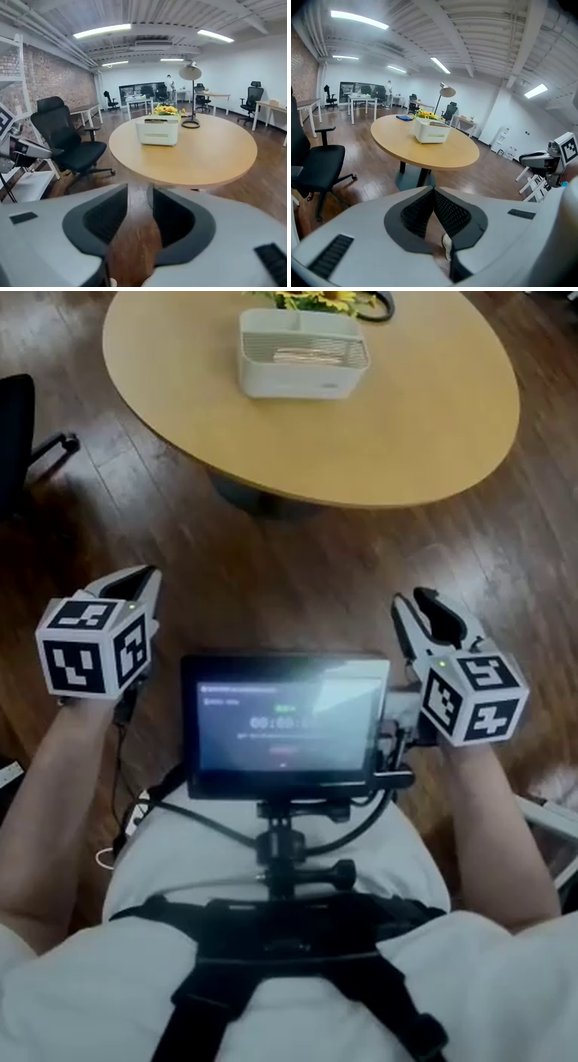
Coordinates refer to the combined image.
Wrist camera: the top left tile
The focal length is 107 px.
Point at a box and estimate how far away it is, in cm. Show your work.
Position in the image: (158, 130)
Edge pixels: (136, 130), (178, 130)
Size in pixels = 178 - 136 = 42 px
Actual size ≈ 19.9 cm
Depth = focal length · actual size / size in pixels = 107 · 19.9 / 42 = 50.7 cm
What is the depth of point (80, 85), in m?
3.80
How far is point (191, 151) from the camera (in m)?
0.47
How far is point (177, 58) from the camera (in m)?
4.71
